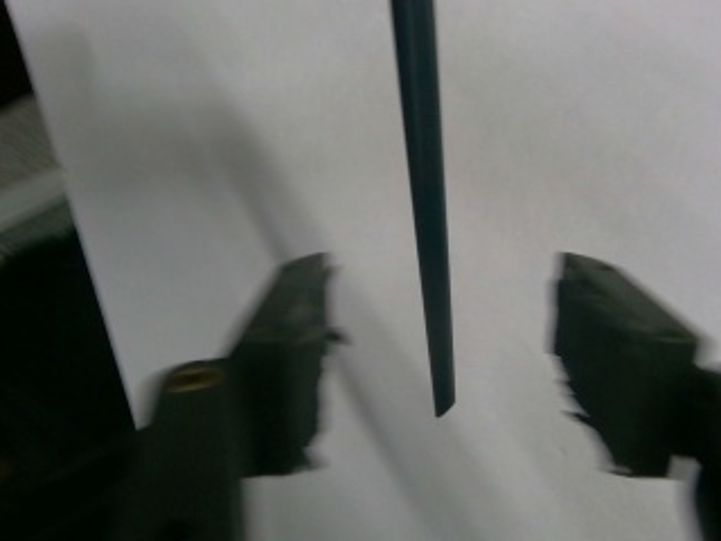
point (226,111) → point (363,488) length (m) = 0.198
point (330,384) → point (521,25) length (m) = 0.222
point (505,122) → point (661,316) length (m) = 0.182
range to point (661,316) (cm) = 7.3
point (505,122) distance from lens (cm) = 23.5
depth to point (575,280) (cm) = 8.8
